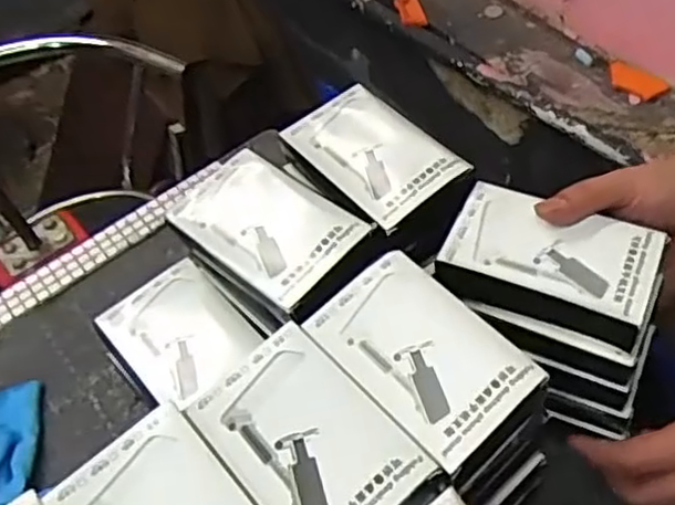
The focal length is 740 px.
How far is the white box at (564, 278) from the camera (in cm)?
41.4
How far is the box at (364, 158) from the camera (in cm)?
45.9
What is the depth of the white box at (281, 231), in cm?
43.4
